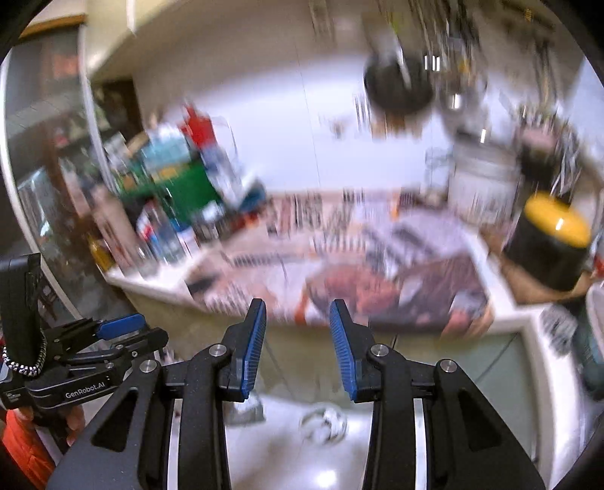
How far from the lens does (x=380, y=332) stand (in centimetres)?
41.6

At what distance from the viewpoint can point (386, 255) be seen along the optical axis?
549 mm

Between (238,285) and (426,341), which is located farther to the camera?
(238,285)

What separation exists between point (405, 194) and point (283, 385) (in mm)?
887

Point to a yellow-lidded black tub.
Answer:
(547, 241)

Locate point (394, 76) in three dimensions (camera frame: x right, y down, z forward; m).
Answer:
(0.302, -0.517, 0.504)

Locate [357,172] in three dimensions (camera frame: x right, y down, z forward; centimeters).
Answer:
(23.6, -28.5, 81.2)

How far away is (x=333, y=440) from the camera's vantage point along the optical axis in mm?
735

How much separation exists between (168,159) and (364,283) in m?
0.773

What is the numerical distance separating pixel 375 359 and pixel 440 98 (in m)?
0.808

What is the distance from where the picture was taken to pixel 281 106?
0.733 meters

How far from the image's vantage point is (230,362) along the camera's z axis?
0.074 m

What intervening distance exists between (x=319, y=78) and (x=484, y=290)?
31.45 inches

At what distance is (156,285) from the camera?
610mm

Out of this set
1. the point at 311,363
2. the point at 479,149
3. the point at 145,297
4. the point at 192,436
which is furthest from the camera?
the point at 145,297

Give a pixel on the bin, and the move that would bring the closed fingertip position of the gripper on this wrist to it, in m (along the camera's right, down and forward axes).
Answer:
(324, 422), offset (0.125, 0.695, 0.641)

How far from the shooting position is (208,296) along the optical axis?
0.538 m

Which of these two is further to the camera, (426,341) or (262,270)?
(262,270)

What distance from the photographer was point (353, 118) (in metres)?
0.696
